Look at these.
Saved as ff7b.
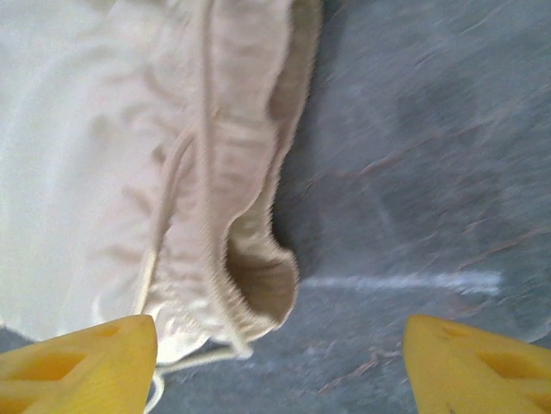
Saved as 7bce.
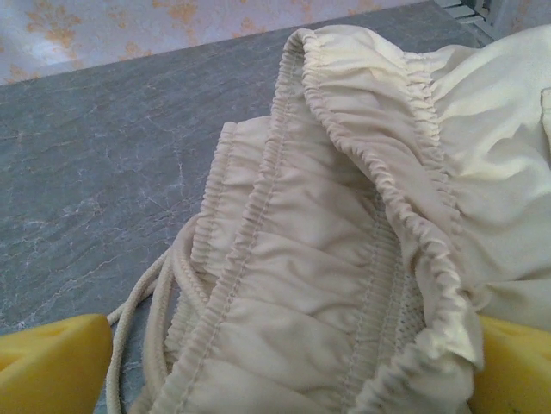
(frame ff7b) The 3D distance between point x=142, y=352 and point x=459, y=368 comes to 0.073 m.
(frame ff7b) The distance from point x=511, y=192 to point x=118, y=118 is 0.194 m.
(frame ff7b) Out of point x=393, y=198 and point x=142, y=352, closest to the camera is point x=142, y=352.
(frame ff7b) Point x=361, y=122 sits 0.141 m from the camera.
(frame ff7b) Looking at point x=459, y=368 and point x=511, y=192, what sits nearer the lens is point x=459, y=368.
